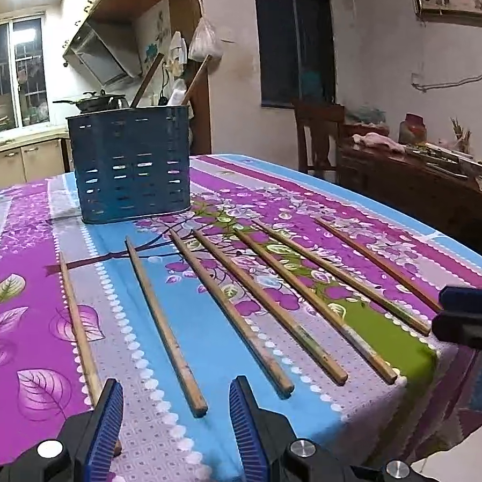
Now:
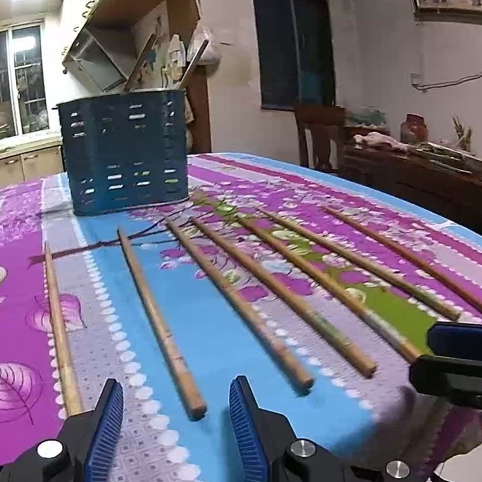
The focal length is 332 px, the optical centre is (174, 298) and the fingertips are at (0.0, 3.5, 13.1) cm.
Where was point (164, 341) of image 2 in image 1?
[172, 351]
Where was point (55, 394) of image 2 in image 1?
[83, 396]
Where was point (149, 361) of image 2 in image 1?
[160, 368]
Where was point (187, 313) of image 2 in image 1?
[191, 324]
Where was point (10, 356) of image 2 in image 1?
[39, 363]
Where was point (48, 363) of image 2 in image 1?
[74, 369]
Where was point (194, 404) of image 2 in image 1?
[197, 405]
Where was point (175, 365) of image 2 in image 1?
[182, 372]
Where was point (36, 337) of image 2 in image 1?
[61, 345]
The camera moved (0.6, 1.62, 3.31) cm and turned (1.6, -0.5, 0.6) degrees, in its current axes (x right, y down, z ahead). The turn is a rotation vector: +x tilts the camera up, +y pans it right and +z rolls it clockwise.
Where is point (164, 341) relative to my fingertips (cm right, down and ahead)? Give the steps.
In image 1: (172, 351)
Lens distortion: small
Corrected for the turn = (172, 351) rotated by (-1.6, 0.5, -0.6) degrees = (176, 361)
Parallax in y = 361 − 341 = 20 px
Pixels from centre = 361 − 298 = 63 px
Depth = (focal length × move down − pixels from centre × move ahead) ÷ parallax = (332 × 1.62 − 63 × 3.31) ÷ 20 = (537.84 − 208.53) ÷ 20 = 329.31 ÷ 20 = 16.5 cm
Right of the camera = (x − centre x) × depth ÷ focal length = (164 − 174) × 16.5 ÷ 332 = -0.5 cm
Down from the camera = (y − centre y) × depth ÷ focal length = (341 − 298) × 16.5 ÷ 332 = 2.1 cm
From the fingertips = (right, down, depth) − fingertips = (-0.5, 2.1, 16.5) − (0.0, 3.5, 13.1) = (-0.5, -1.4, 3.4) cm
Would closing now pinch that exact spot? no
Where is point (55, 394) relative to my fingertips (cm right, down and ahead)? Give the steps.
In image 1: (83, 396)
Lens distortion: too large to triangulate
Depth ≈ 14.3 cm
Right of the camera ≈ -5.6 cm
Down from the camera ≈ 4.4 cm
From the fingertips = (right, down, depth) − fingertips = (-5.6, 4.4, 14.3) − (0.0, 3.5, 13.1) = (-5.6, 0.9, 1.2) cm
Would closing now pinch that exact spot? no
